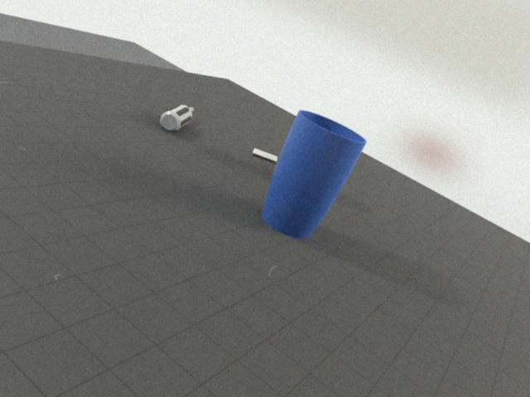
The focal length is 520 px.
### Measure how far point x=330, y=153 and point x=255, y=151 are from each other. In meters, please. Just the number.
0.223

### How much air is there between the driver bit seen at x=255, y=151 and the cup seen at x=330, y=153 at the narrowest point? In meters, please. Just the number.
0.151

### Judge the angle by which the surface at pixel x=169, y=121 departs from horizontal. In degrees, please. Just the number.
90

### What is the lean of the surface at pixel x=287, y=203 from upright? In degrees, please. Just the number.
7

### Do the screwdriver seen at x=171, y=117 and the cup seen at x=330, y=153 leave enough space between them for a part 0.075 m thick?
Yes

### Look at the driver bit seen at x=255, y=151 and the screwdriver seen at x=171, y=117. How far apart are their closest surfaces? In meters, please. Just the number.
0.083

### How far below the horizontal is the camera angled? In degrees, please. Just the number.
19

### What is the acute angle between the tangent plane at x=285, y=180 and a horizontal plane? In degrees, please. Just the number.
86

